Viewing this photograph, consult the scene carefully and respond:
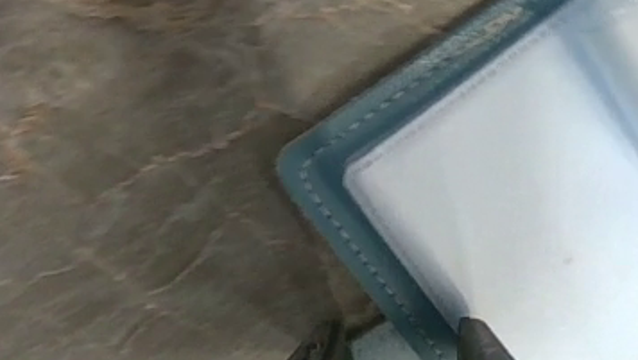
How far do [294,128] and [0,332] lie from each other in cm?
6.3

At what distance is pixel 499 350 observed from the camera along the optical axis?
4.64 inches

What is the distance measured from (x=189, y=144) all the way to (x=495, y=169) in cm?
5.3

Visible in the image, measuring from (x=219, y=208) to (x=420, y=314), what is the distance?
0.141 ft

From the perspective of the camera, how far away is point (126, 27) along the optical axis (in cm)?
12.4

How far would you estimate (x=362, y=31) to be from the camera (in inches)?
5.06

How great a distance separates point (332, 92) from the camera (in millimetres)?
132

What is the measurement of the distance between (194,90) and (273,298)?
4.1 cm

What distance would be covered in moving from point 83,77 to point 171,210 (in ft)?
0.084

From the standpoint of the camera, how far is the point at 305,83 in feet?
0.429

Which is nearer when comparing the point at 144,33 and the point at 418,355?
the point at 144,33

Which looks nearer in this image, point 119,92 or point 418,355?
point 119,92

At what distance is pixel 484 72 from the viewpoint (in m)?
0.131

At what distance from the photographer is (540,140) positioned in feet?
0.447

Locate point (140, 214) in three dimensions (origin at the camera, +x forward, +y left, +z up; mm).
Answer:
(136, 30, -6)

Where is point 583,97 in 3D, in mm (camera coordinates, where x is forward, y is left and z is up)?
(134, -47, 15)

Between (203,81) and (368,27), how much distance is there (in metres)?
0.028

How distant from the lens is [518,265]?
0.475 feet

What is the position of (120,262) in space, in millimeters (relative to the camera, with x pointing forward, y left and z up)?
(139, 34, -15)

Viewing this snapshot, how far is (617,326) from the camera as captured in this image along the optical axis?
15.4 cm

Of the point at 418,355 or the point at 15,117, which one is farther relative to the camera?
the point at 418,355
